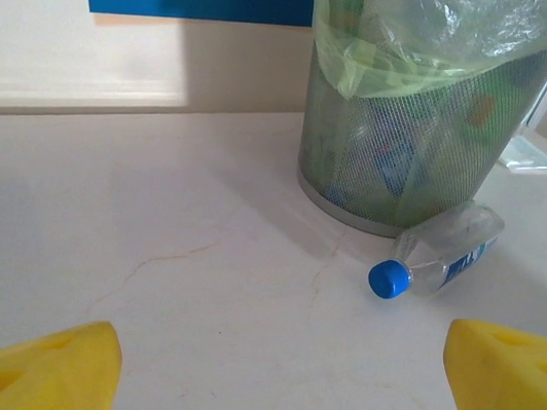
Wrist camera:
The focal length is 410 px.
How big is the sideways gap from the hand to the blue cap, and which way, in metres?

0.091 metres right

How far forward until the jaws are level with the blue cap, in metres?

around 0.200 metres

